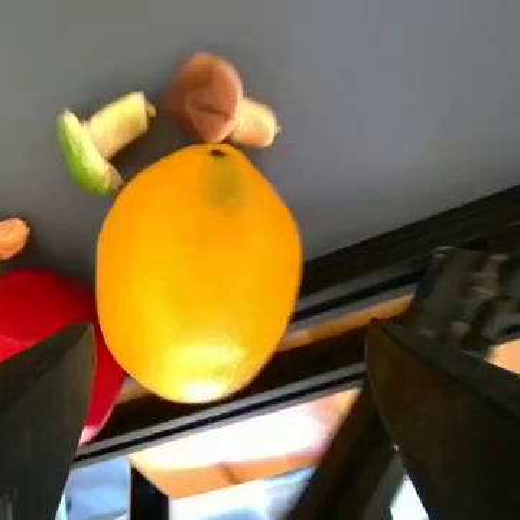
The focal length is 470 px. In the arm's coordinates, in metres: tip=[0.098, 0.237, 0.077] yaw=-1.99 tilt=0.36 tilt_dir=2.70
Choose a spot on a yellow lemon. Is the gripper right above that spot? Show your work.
Yellow lemon: at (198, 272)
Where the gripper would land: (228, 181)
Gap right in the picture ≈ -0.010 m
Gap up in the picture ≈ 0.010 m (as if seen from straight overhead; perspective puts the point's pixel below the landing spot)
Picture right, in the arm's axes = (cos(yaw), sin(yaw)) = (cos(-1.99), sin(-1.99)) = (-0.407, -0.913)
Picture up, in the arm's axes = (-sin(yaw), cos(yaw)) = (0.913, -0.407)
Move = gap right × picture right + gap up × picture up = -0.010 × (-0.407, -0.913) + 0.010 × (0.913, -0.407) = (0.013, 0.005) m
Goal = tip + move = (0.098, 0.237) + (0.013, 0.005) = (0.111, 0.242) m
Length of the move = √(0.013² + 0.005²) = 0.014 m
Lined up (within 0.02 m)? 0.014 < 0.02, so yes
